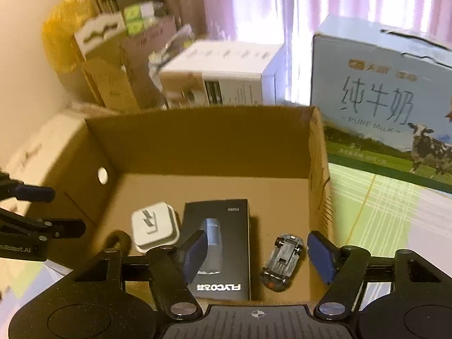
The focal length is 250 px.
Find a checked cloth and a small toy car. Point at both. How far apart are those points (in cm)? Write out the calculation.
Checked cloth: pixel (410, 229), depth ≈ 29.1 cm
Small toy car: pixel (283, 261), depth ≈ 26.5 cm
Gap across the image ≈ 18.0 cm
Depth gap = 29.1 - 26.5 = 2.6 cm
Total distance = √(gap across the image² + depth gap²) = √(18.0² + 2.6²) = 18.2 cm
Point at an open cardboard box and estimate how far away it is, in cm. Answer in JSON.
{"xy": [204, 141], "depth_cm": 32.1}
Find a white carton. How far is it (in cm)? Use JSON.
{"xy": [221, 76], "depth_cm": 33.5}
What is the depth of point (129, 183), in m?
0.378
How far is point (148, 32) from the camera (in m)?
0.889
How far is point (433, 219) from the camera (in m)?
0.295
